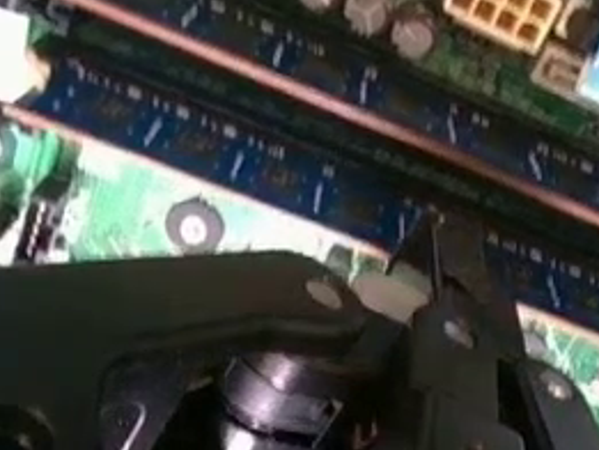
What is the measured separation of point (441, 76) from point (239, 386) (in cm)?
8.6

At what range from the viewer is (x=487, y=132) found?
161 millimetres

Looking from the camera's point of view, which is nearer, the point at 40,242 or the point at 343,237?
the point at 343,237

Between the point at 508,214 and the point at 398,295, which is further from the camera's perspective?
the point at 508,214

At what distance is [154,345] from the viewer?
0.089m

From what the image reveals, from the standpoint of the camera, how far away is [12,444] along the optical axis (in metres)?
0.073

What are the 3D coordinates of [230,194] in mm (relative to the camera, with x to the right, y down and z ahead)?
(-11, -5, 157)

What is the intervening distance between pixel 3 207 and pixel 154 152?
0.051m

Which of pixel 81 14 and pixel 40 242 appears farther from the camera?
pixel 40 242

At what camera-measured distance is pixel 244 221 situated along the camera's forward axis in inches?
7.47

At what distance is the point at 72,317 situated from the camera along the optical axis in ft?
0.287

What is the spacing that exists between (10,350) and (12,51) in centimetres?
9.9

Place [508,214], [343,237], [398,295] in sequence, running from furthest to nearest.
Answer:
[508,214]
[343,237]
[398,295]

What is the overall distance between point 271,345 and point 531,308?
0.074 metres

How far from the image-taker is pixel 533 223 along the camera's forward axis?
179 mm

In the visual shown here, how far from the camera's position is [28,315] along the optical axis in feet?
0.279

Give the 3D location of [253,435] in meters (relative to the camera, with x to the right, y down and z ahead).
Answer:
(-0.005, 0.025, 0.107)

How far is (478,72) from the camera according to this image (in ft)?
0.556

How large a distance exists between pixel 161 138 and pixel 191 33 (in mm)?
20

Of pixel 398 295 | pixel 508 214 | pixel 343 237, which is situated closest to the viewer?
pixel 398 295

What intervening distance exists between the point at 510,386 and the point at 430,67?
0.236 ft

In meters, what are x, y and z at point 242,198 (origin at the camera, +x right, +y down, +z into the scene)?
(-0.009, -0.004, 0.157)

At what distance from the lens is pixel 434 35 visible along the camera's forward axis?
158 millimetres
